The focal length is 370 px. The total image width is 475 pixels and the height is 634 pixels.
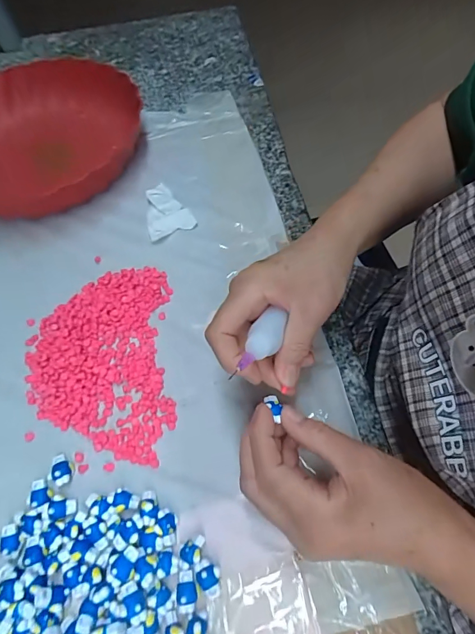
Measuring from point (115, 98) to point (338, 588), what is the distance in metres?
0.542

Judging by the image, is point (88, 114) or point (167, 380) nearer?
point (167, 380)

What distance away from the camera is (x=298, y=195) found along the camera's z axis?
413mm

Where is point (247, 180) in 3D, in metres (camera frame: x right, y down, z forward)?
(0.012, -0.155, 0.421)

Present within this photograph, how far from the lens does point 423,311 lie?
259mm

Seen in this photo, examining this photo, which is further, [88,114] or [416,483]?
[88,114]

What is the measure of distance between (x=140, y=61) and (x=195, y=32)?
11.9cm

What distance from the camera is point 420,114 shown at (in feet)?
1.167

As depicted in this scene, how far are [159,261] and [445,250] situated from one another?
9.73 inches

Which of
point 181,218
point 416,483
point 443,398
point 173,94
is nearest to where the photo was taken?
point 416,483

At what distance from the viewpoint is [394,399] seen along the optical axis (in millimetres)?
340

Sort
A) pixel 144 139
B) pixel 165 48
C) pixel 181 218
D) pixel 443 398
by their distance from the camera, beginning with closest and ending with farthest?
pixel 443 398 < pixel 181 218 < pixel 144 139 < pixel 165 48

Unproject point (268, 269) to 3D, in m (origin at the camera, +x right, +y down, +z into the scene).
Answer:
(0.021, -0.032, 0.247)

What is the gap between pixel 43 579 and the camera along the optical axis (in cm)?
24.3

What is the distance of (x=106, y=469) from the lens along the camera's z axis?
0.278 meters

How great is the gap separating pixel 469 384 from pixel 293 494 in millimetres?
126

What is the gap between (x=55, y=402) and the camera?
302 mm

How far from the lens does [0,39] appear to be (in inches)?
23.82

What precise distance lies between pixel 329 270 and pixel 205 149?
0.278 meters

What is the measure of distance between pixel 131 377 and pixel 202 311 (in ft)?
0.279

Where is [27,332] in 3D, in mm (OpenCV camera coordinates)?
(-194, 14, 344)

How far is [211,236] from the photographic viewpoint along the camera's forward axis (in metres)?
0.380

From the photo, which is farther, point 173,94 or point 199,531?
point 173,94
